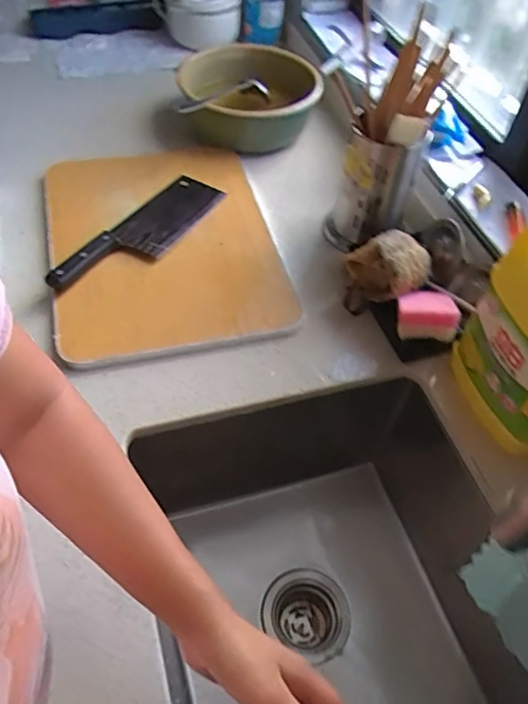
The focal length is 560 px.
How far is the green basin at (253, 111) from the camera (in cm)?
96.4
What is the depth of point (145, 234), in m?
0.751
